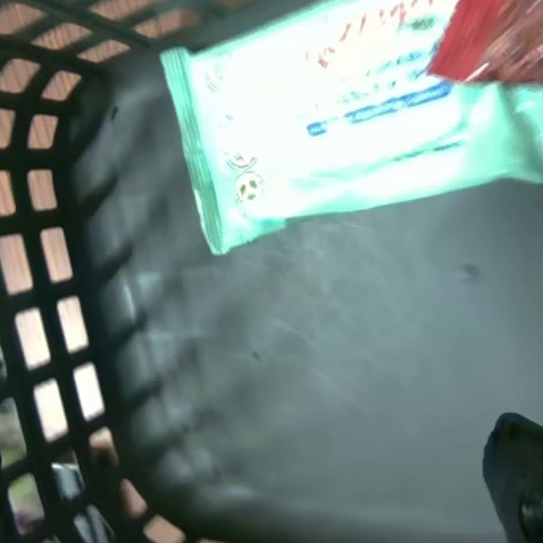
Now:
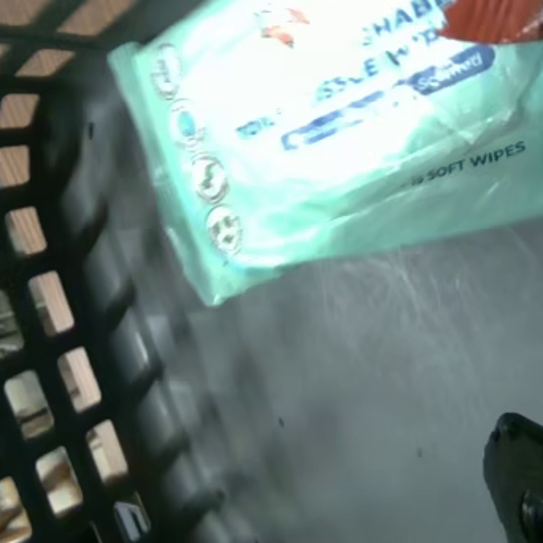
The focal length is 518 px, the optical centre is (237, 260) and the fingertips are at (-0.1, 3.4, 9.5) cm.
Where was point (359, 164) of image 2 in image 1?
[360, 148]
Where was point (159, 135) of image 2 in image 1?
[201, 118]
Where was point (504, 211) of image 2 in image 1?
[445, 184]
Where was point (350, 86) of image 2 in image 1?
[360, 97]
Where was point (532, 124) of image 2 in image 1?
[469, 131]
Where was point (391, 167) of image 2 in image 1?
[382, 150]
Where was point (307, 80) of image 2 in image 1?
[332, 90]
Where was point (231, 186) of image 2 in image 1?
[258, 159]
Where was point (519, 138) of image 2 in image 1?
[460, 139]
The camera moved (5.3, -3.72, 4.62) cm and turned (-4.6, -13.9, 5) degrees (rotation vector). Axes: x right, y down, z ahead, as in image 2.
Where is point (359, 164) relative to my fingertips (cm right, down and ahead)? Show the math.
In image 1: (360, 148)
Lens distortion: small
Corrected for the turn = (360, 148) rotated by (4.6, 13.9, -5) degrees = (495, 73)
Disparity in x = 495 - 359 = 136 px
Pixels from centre = 495 - 237 = 258 px
Depth = (focal length * move right - pixels from centre * move ahead) / disparity = (518 * 5.3 - 258 * 4.62) / 136 = (2745.4 - 1191.96) / 136 = 1553.44 / 136 = 11.4 cm
Right of the camera = (x - centre x) * depth / focal length = (359 - 237) * 11.4 / 518 = 2.7 cm
Down from the camera = (y - centre y) * depth / focal length = (164 - 260) * 11.4 / 518 = -2.1 cm
Offset = (right, down, depth) - fingertips = (2.7, -2.1, 11.4) - (-0.1, 3.4, 9.5) = (2.8, -5.5, 1.9) cm
Between the fingers? no
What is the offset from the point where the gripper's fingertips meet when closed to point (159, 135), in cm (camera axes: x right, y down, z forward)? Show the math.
In image 1: (201, 118)
Lens distortion: small
Corrected for the turn = (201, 118) rotated by (4.6, 13.9, -5) degrees = (314, 69)
Disparity in x = 314 - 159 = 155 px
Pixels from centre = 314 - 237 = 77 px
Depth = (focal length * move right - pixels from centre * move ahead) / disparity = (518 * 5.3 - 77 * 4.62) / 155 = (2745.4 - 355.74) / 155 = 2389.66 / 155 = 15.4 cm
Right of the camera = (x - centre x) * depth / focal length = (159 - 237) * 15.4 / 518 = -2.3 cm
Down from the camera = (y - centre y) * depth / focal length = (135 - 260) * 15.4 / 518 = -3.7 cm
Offset = (right, down, depth) - fingertips = (-2.3, -3.7, 15.4) - (-0.1, 3.4, 9.5) = (-2.2, -7.1, 5.9) cm
Between the fingers? no
